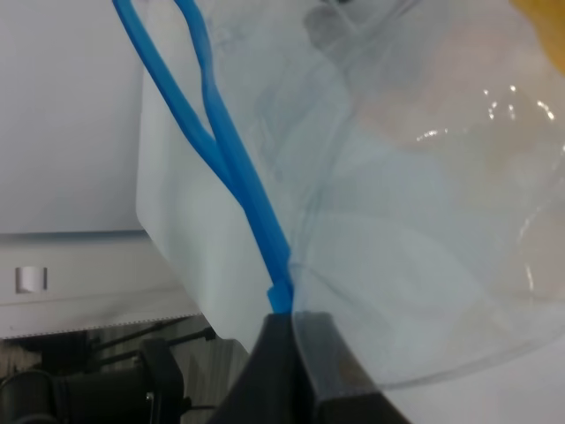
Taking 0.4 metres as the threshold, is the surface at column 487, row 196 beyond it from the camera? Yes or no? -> no
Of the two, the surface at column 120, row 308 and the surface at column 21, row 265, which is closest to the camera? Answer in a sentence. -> The surface at column 21, row 265 sits closer.
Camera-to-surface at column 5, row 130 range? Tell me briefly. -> 0.807 metres from the camera.
